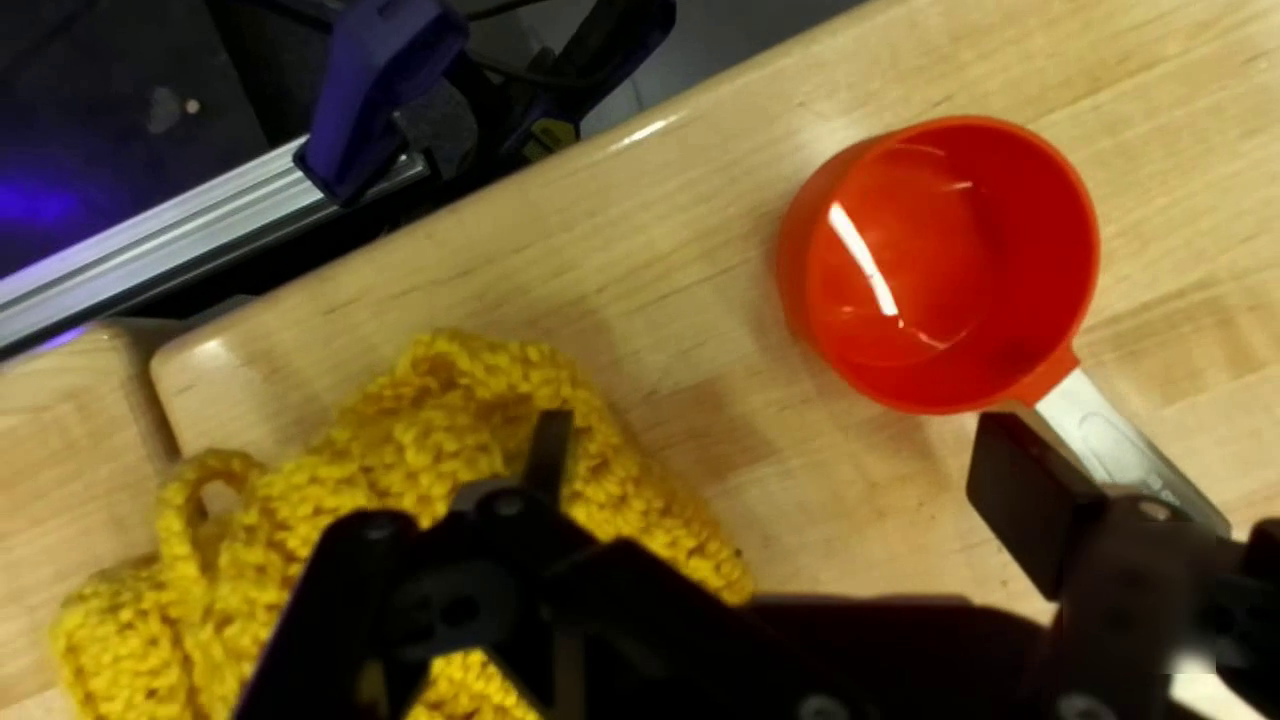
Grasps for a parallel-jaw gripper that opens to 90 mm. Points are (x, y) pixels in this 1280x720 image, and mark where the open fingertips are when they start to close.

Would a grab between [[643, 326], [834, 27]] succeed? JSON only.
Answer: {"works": false, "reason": "misses"}

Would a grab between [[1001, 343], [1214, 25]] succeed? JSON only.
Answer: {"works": false, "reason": "finger_hits_object"}

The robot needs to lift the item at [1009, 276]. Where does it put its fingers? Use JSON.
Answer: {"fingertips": [[840, 436], [1022, 120]]}

